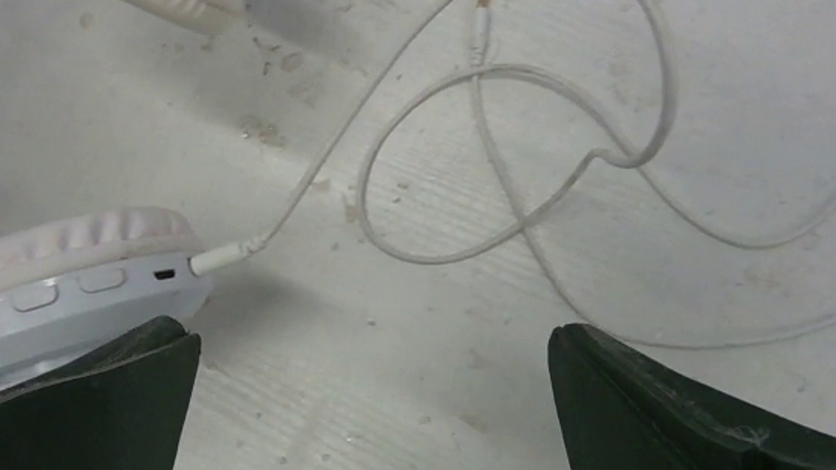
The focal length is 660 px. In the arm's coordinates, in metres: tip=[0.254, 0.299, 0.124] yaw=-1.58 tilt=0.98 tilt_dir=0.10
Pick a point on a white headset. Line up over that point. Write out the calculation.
White headset: at (0, 314)
Spot straight below the gripper: (419, 327)
Offset right in the image: about -0.096 m
Offset up in the image: about 0.004 m
Image right, in the arm's axes = (cos(yaw), sin(yaw)) = (cos(-1.58), sin(-1.58)) = (-0.009, -1.000)
Image up, in the arm's axes = (-sin(yaw), cos(yaw)) = (1.000, -0.009)
Move = offset right * image right + offset up * image up = -0.096 * (-0.009, -1.000) + 0.004 * (1.000, -0.009) = (0.005, 0.096) m
Goal = tip + move = (0.254, 0.299) + (0.005, 0.096) = (0.259, 0.395) m
Length of the move = sqrt(0.005^2 + 0.096^2) = 0.096 m
Lined up to begin with (within 0.02 m)? 0.096 >= 0.02, so no
